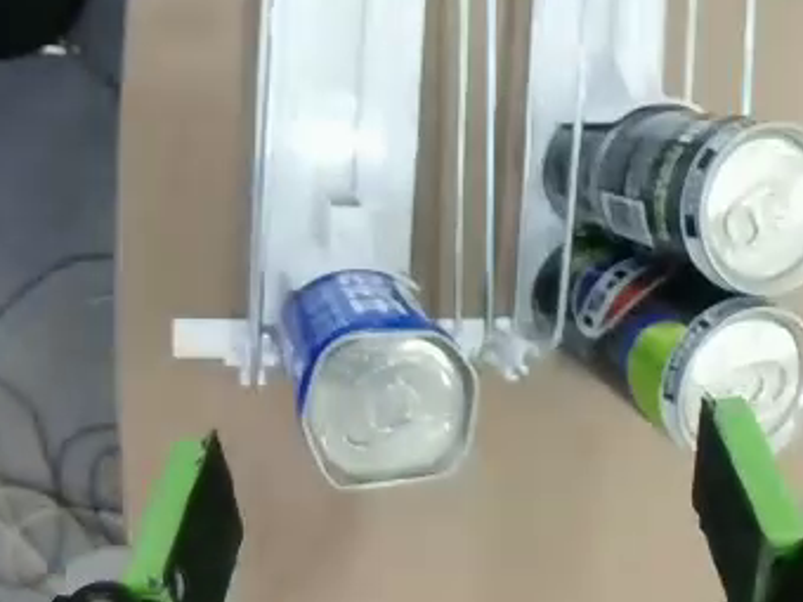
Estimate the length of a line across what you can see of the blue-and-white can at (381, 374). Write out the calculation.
Real size: about 4.7 cm
Edge pixels: (297, 396), (459, 354)
Apparent size = sqrt((459 - 297)^2 + (396 - 354)^2) = 167 px
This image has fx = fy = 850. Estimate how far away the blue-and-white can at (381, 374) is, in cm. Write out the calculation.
Distance = focal length * real size / apparent size = 850 * 4.7 / 167 = 23.9 cm
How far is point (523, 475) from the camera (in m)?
0.405
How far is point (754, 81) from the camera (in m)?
0.409
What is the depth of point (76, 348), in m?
1.238
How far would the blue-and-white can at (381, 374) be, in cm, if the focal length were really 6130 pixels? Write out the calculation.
Distance = focal length * real size / apparent size = 6130 * 4.7 / 167 = 172.5 cm
